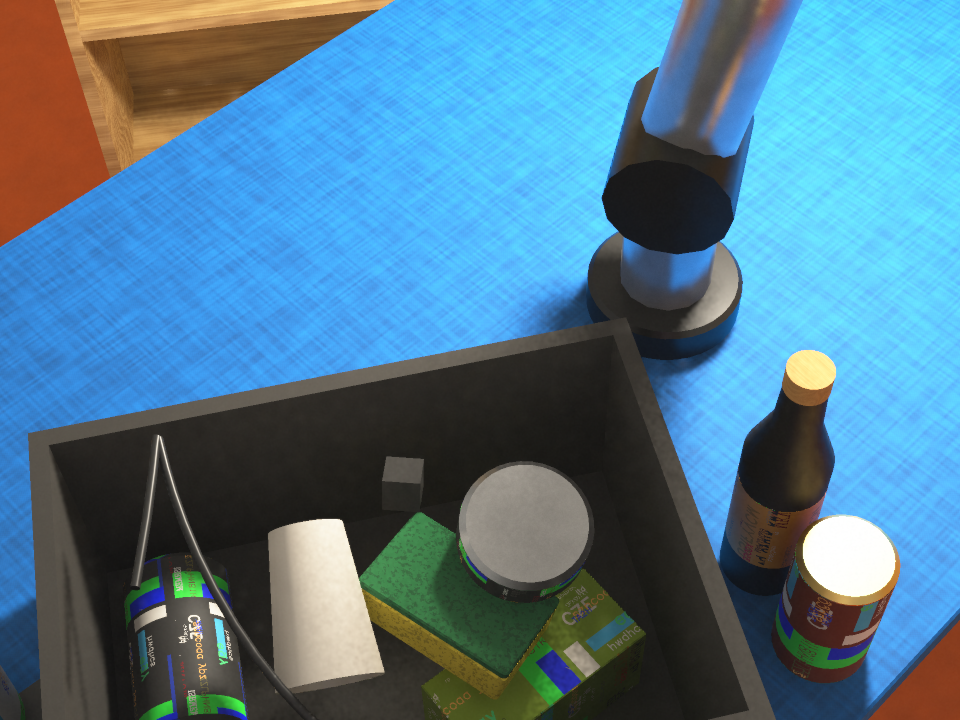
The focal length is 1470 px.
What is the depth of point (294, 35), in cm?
213.2
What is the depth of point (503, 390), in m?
1.01
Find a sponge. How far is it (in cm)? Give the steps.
Position in the image: (450, 608)
Opposite edges: (379, 554), (530, 652)
Span in pixels = √((530 - 379)² + (652 - 554)²) = 180 px
Actual span ≈ 11.3 cm
Depth = focal length × actual span / span in pixels = 1470 × 11.3 / 180 = 92.3 cm
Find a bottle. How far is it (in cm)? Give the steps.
Position in the image: (780, 479)
Opposite edges: (740, 461), (828, 483)
Span in pixels = √((828 - 740)² + (483 - 461)²) = 91 px
Actual span ≈ 5.8 cm
Depth = focal length × actual span / span in pixels = 1470 × 5.8 / 91 = 93.7 cm
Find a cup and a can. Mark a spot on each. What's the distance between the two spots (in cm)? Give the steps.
Cup: pixel (318, 609), depth ≈ 87.4 cm
Can: pixel (834, 597), depth ≈ 92.0 cm
Difference in the image plane ≈ 31.8 cm
Depth difference = 92.0 - 87.4 = 4.6 cm
Total distance = √(difference in the image plane² + depth difference²) = √(31.8² + 4.6²) = 32.1 cm
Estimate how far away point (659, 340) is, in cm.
116.1
